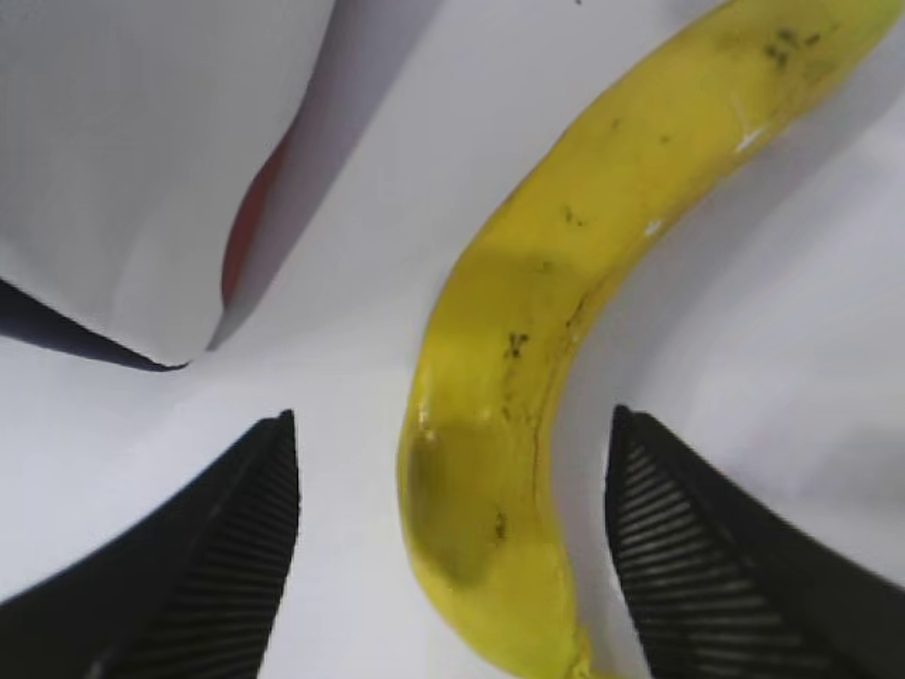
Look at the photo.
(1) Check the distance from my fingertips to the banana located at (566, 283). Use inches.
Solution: 1.8 inches
